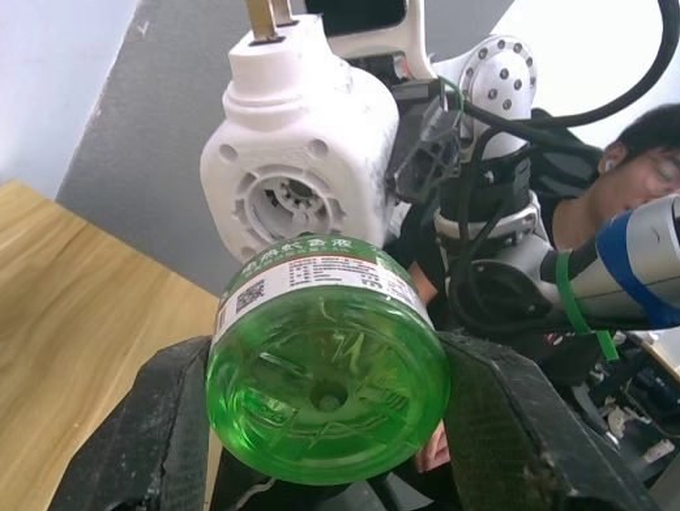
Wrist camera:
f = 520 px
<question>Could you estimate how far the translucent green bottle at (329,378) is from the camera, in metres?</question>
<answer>0.094</answer>
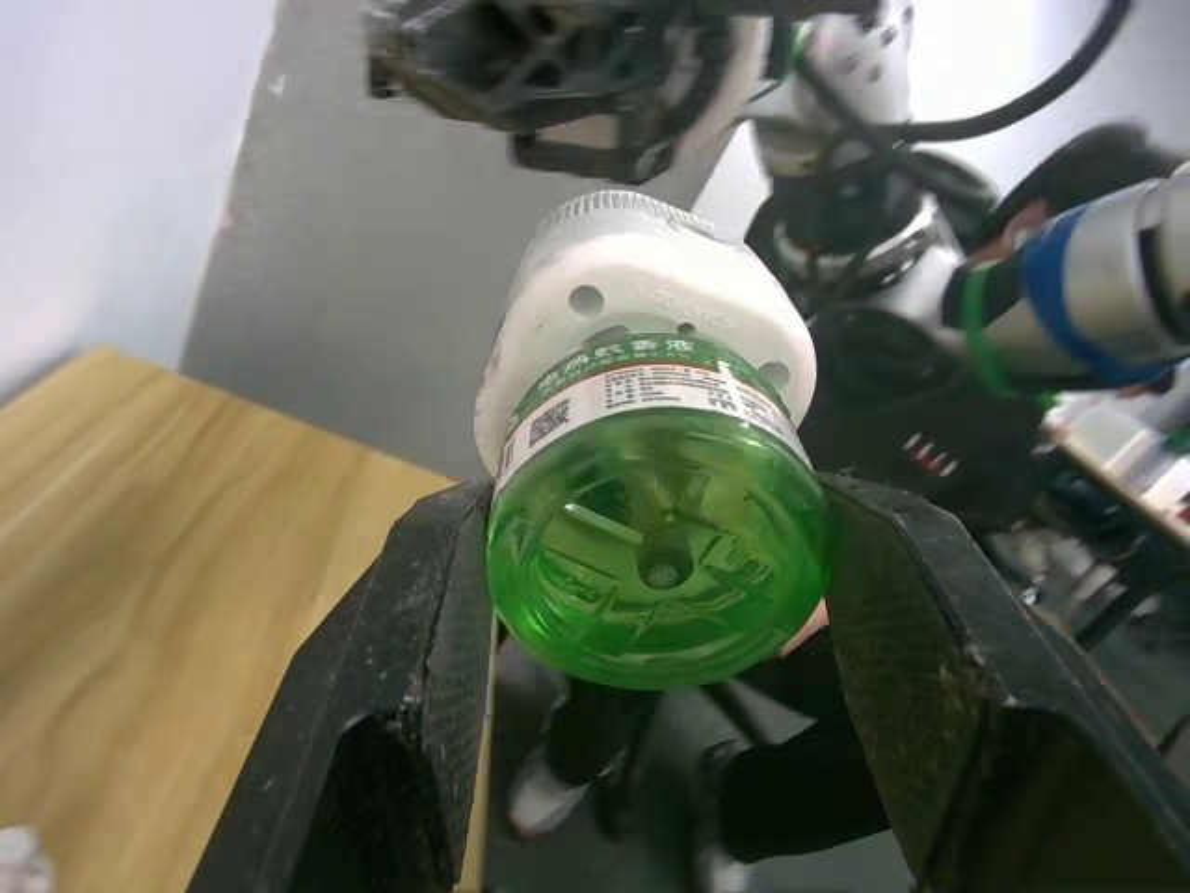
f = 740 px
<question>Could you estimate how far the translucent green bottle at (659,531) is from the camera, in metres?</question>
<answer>0.088</answer>
